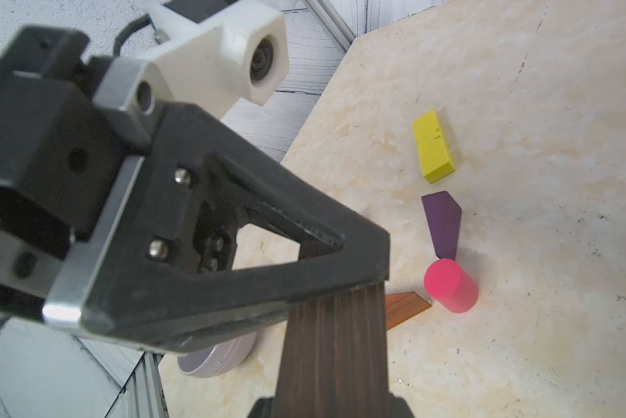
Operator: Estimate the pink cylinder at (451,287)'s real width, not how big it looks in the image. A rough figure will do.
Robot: Approximately 0.03 m
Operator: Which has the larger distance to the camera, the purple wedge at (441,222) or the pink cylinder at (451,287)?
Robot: The purple wedge
